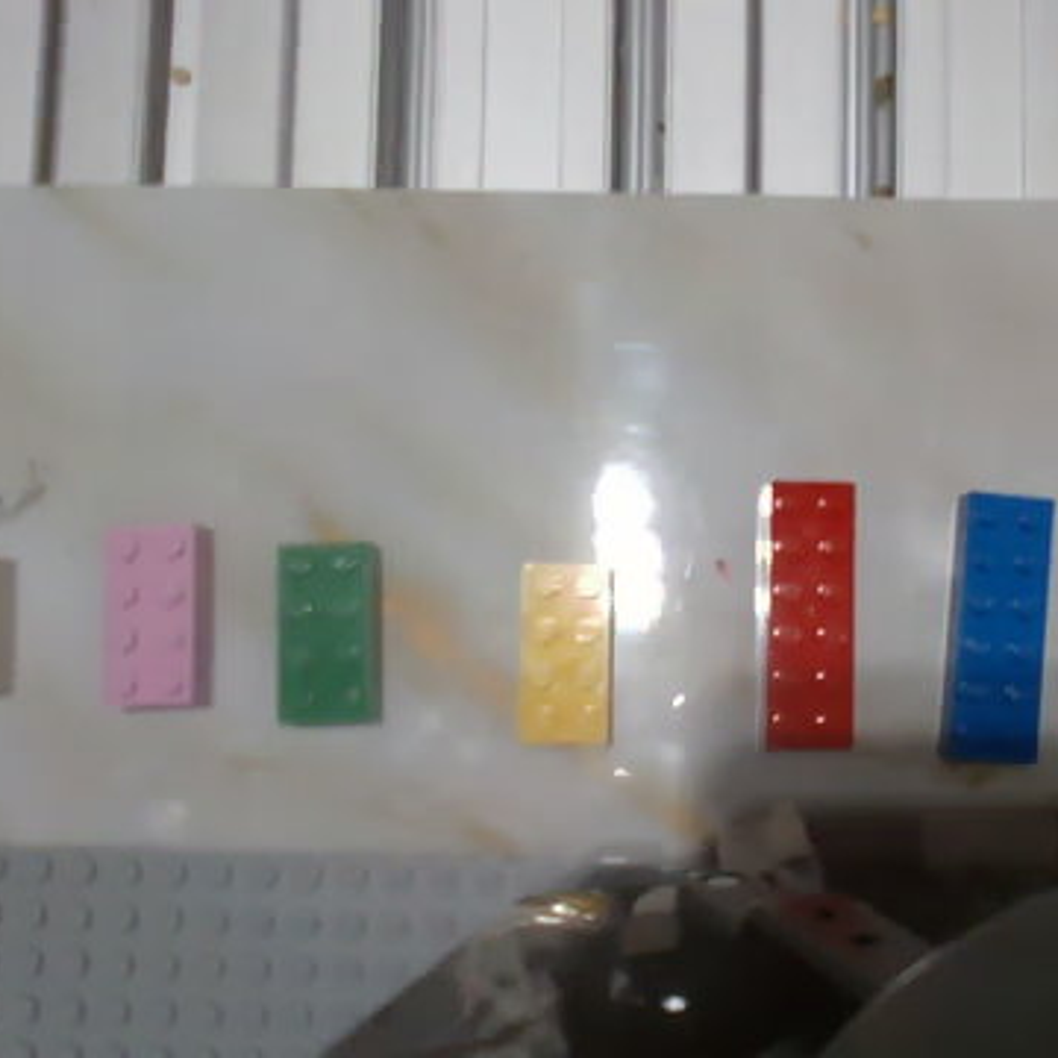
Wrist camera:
Give me the width of the blue brick, please.
Answer: 1.7 centimetres
Roughly how long would you say the blue brick is?
Answer: 4.8 centimetres
